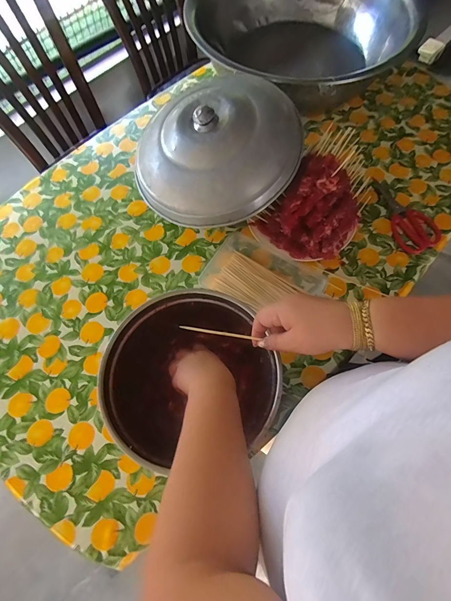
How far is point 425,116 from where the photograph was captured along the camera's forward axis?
871 millimetres

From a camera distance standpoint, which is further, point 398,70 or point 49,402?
point 398,70

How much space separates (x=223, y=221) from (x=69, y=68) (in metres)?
1.012

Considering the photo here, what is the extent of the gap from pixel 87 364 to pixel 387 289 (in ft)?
2.147

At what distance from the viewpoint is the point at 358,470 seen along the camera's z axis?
184 mm

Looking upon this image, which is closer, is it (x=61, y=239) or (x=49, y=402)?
(x=49, y=402)

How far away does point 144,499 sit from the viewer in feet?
1.762

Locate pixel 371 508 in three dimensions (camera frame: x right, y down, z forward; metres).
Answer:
(0.076, 0.109, 0.161)

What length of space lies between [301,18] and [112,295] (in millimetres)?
1044

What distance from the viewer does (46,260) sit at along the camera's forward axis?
2.362 ft

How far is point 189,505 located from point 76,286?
55.3cm

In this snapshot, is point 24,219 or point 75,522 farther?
point 24,219

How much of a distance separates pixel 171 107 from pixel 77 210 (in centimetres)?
33.5

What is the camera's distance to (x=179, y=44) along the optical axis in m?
1.376

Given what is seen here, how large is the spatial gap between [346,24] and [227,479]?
4.063ft

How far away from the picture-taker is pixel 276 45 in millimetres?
1046

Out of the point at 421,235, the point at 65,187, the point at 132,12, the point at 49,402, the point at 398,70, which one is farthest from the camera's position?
the point at 132,12

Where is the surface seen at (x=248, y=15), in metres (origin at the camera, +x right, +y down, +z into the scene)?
(0.072, -0.889, 0.963)

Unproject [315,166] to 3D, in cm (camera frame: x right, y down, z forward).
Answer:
(18.6, -27.6, 63.8)

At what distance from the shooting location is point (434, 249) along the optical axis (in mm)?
713

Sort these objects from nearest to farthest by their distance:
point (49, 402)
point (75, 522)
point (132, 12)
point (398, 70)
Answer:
point (75, 522), point (49, 402), point (398, 70), point (132, 12)

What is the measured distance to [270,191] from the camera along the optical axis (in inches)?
24.33

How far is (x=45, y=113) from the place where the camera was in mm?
1149
